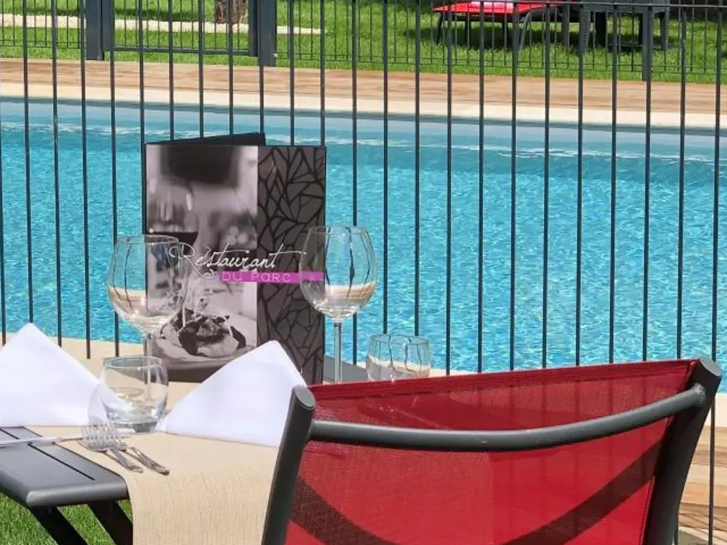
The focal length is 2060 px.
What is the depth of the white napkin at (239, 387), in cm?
325.0
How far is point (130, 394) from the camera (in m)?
3.289
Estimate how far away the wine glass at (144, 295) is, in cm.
356.2
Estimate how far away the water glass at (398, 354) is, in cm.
350.2
